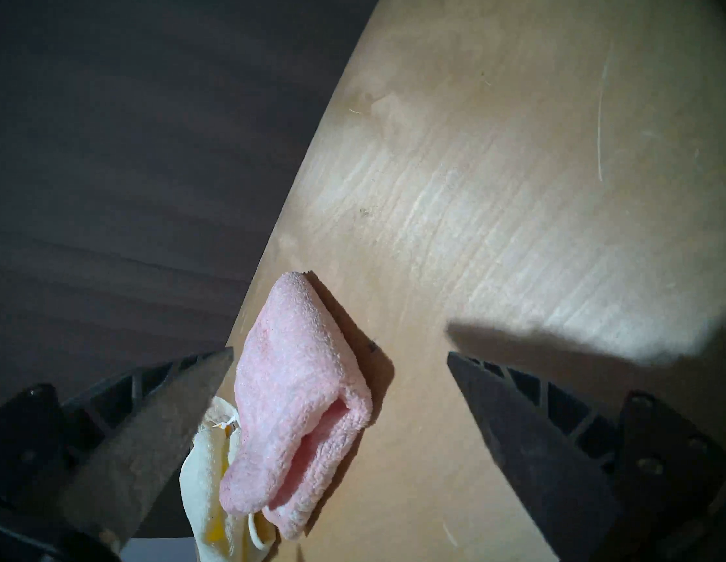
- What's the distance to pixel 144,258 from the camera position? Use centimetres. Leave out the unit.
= 95.2
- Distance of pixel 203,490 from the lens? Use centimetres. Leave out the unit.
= 30.4
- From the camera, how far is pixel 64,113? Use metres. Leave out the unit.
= 0.607
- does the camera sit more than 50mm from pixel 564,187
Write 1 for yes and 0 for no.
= 1
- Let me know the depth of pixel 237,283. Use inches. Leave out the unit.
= 45.1
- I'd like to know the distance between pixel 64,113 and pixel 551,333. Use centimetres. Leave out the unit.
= 106.0
